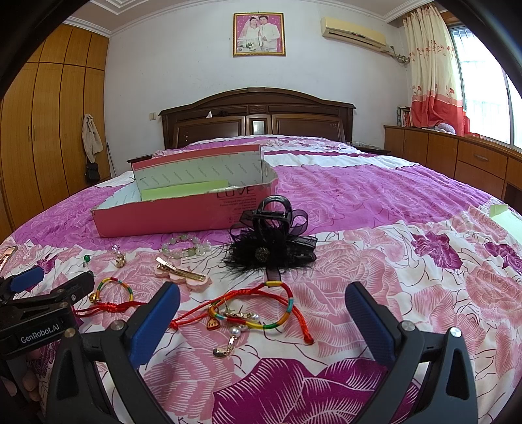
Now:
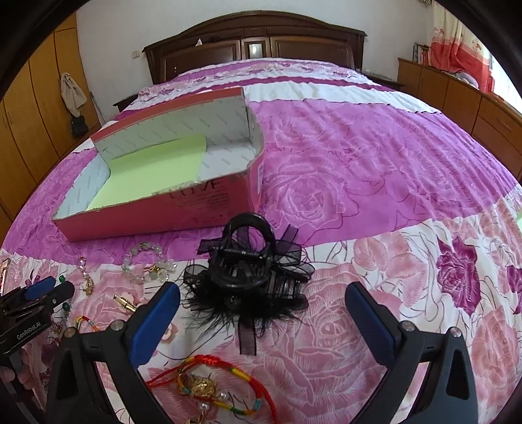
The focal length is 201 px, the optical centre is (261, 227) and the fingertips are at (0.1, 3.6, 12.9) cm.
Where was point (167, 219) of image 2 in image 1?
[207, 217]
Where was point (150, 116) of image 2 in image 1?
[187, 158]
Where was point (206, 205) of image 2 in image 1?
[240, 206]
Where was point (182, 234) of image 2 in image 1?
[216, 232]
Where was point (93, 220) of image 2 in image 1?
[140, 212]
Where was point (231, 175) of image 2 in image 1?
[259, 185]
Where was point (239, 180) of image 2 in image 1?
[264, 189]
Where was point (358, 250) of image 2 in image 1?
[347, 235]
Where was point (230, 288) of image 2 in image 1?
[262, 241]
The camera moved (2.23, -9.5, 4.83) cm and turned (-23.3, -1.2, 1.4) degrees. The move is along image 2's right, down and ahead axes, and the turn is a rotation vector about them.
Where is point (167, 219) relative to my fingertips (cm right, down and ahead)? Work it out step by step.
In image 1: (207, 217)
Lens distortion: small
With the camera's turn undone = (207, 217) rotated by (23.3, 1.2, -1.4) degrees = (205, 130)
Parallax in y = 130 − 219 = -89 px
Pixels from centre = 130 − 227 = -97 px
Depth = (focal length × move down − pixels from centre × move ahead) ÷ parallax = (201 × (-9.5) − (-97) × 4.83) ÷ (-89) = (-1909.5 − (-468.51)) ÷ (-89) = -1440.99 ÷ (-89) = 16.2 cm
Right of the camera ≈ -8.2 cm
Down from the camera ≈ -0.6 cm
Offset = (right, down, depth) − fingertips = (-8.2, -0.6, 16.2) − (0.1, 3.6, 12.9) = (-8.3, -4.2, 3.3) cm
Between the fingers? no
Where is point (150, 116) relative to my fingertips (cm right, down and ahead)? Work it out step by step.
In image 1: (187, 158)
Lens distortion: too large to triangulate
Estimated depth ≈ 22.3 cm
Right of the camera ≈ -15.9 cm
Down from the camera ≈ -15.8 cm
Offset = (right, down, depth) − fingertips = (-15.9, -15.8, 22.3) − (0.1, 3.6, 12.9) = (-16.0, -19.4, 9.4) cm
Between the fingers? no
